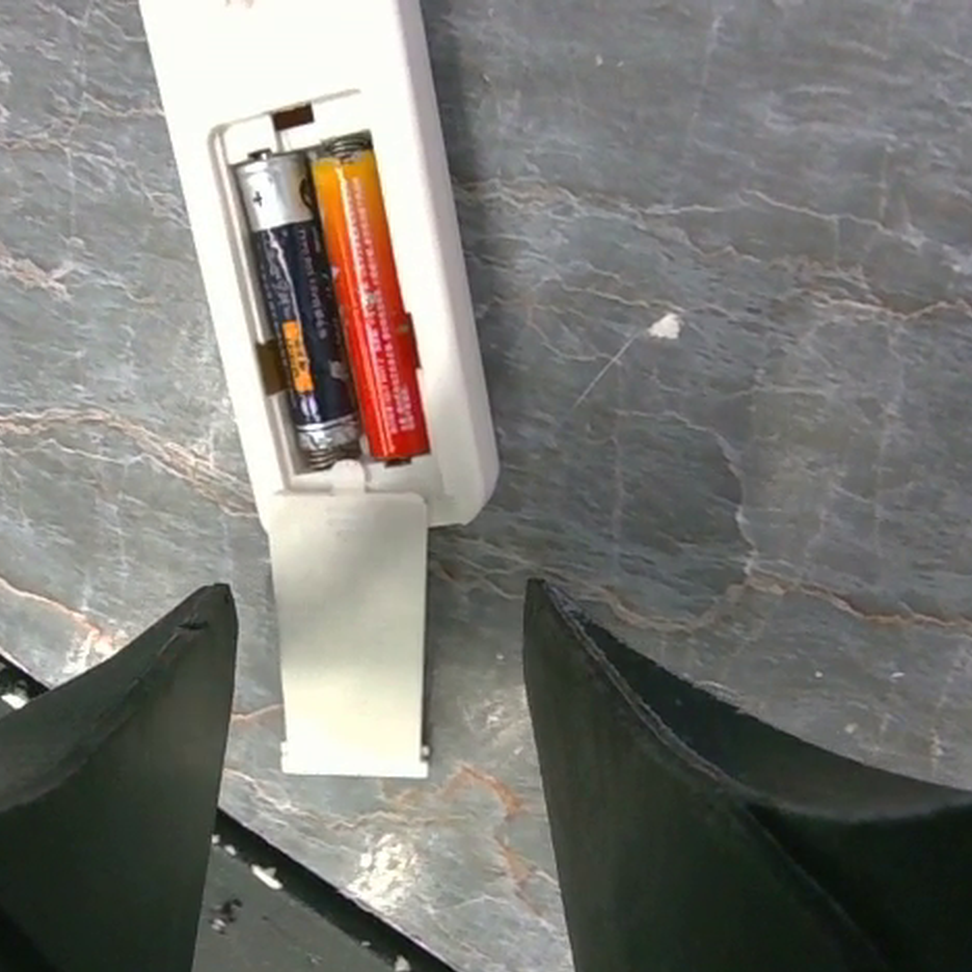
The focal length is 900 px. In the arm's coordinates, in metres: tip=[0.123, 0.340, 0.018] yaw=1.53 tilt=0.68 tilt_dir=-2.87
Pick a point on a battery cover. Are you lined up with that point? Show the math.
Battery cover: pixel (343, 538)
Spot straight below the gripper: (377, 604)
Offset right in the picture: about -0.003 m
Offset up in the picture: about 0.014 m
Picture right, in the arm's axes = (cos(yaw), sin(yaw)) = (cos(1.53), sin(1.53)) = (0.041, 0.999)
Picture up, in the arm's axes = (-sin(yaw), cos(yaw)) = (-0.999, 0.041)
Move = offset right * picture right + offset up * picture up = -0.003 * (0.041, 0.999) + 0.014 * (-0.999, 0.041) = (-0.014, -0.002) m
New position = tip + move = (0.123, 0.340) + (-0.014, -0.002) = (0.109, 0.338) m
Distance to move = sqrt((-0.014)^2 + (-0.002)^2) = 0.014 m
Lined up (within 0.02 m)? 0.014 < 0.02, so yes
